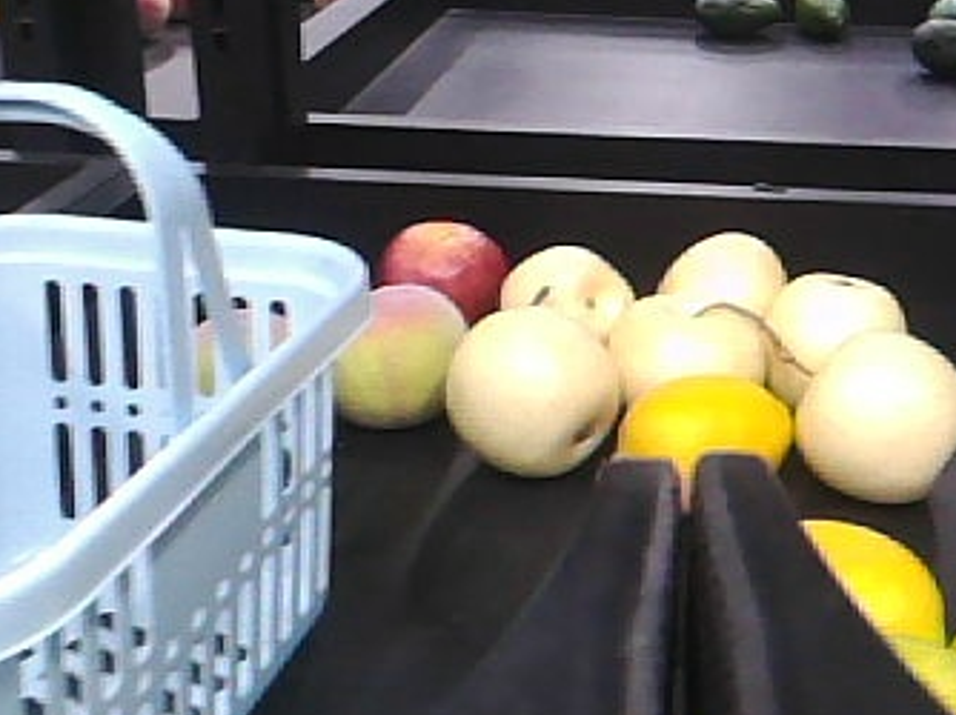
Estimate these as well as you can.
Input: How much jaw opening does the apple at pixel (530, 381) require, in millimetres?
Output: Approx. 84 millimetres.
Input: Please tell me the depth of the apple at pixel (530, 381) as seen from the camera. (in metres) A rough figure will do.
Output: Approx. 0.67 metres.
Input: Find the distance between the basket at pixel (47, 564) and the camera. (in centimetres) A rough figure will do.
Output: Approx. 35 centimetres.
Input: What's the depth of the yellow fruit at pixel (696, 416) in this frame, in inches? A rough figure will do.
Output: Approx. 25 inches.
